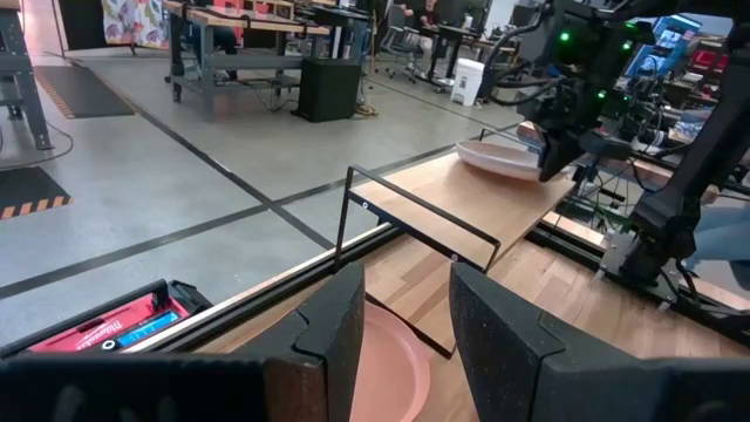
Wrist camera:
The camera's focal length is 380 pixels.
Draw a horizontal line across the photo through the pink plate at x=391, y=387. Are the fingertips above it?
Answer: Yes.
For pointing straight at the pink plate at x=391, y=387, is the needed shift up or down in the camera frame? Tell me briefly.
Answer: Down.
